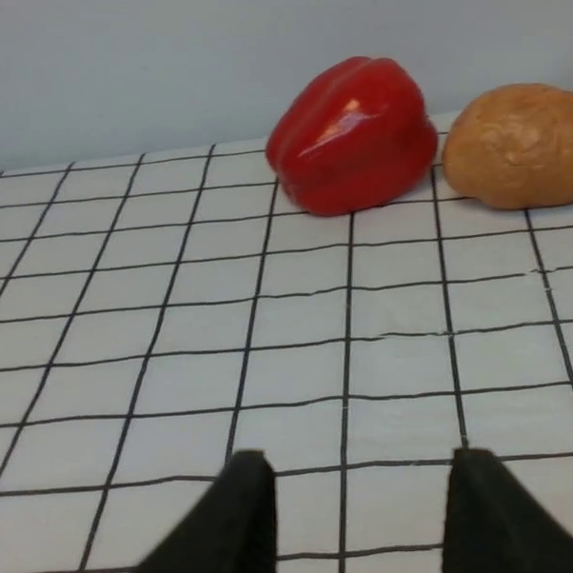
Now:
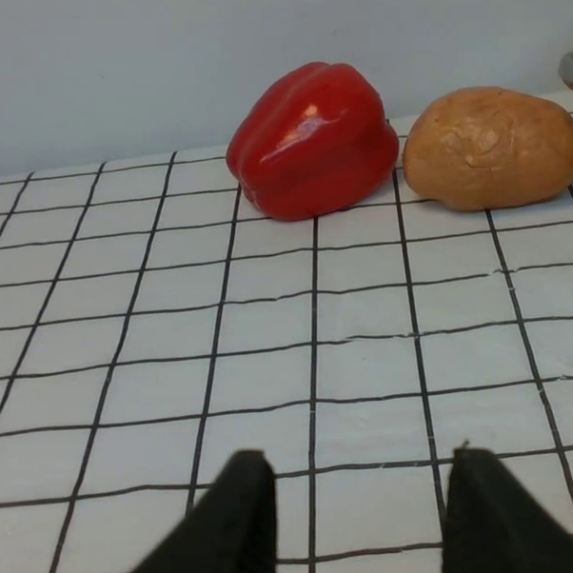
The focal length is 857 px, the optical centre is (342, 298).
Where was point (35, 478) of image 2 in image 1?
[69, 466]
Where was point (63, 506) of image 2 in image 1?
[96, 495]
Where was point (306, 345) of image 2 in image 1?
[340, 340]
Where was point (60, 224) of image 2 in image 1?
[99, 214]
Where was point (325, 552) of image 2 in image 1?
[355, 547]
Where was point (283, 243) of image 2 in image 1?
[318, 238]
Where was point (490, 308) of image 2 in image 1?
[526, 308]
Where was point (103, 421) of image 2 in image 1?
[137, 411]
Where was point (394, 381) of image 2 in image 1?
[427, 379]
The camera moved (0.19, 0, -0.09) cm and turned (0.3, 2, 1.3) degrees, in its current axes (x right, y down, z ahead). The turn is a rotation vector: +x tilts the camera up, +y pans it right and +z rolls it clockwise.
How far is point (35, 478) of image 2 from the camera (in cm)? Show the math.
Same point in image 1: (69, 466)
Lens distortion: small
With the camera's turn undone = (69, 466) rotated by (-0.3, -2, -1.3) degrees = (39, 479)
Parallax in x = 39 - 35 = 4 px, too small to triangulate
Depth by eye: about 34.1 cm
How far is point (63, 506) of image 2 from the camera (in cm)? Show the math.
Same point in image 1: (96, 495)
Lens distortion: small
With the camera's turn undone = (96, 495) rotated by (-0.3, -2, -1.3) degrees = (68, 508)
Parallax in x = 68 - 63 = 5 px, too small to triangulate
Depth by eye: about 32.8 cm
